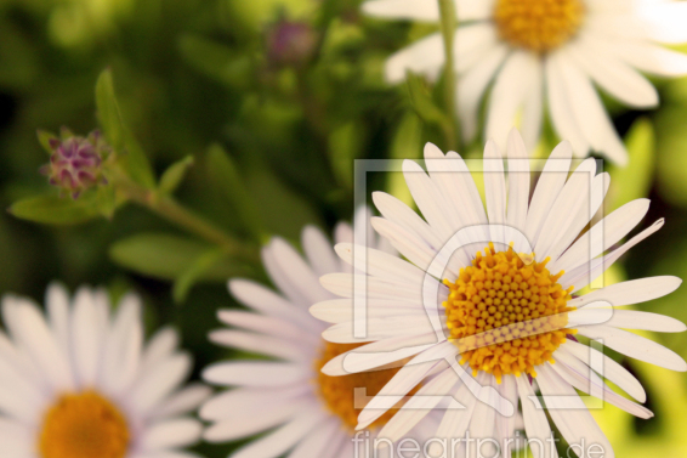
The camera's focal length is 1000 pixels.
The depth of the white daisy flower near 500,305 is 9 cm.
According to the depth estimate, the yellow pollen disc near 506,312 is 9 cm from the camera.
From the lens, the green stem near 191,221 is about 11 cm away.
